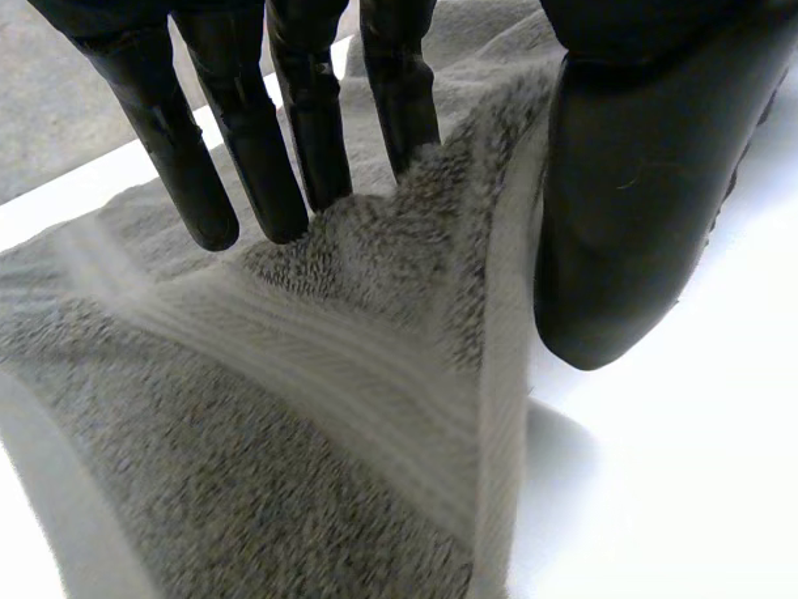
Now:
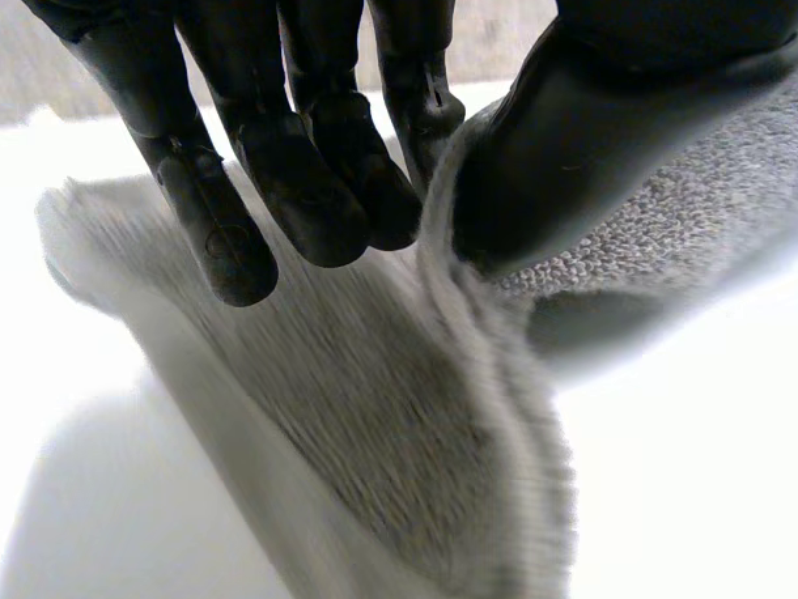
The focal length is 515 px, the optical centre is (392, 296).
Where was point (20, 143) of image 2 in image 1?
out of view
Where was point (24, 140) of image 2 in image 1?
out of view
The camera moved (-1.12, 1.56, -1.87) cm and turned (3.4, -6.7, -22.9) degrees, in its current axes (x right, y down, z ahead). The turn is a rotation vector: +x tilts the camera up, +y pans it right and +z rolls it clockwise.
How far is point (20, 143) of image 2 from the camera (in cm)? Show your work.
In image 1: out of view, so can't triangulate
Estimated depth ~ 50.3 cm
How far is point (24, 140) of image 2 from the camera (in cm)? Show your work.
In image 1: out of view, so can't triangulate
Estimated depth ~ 51.2 cm
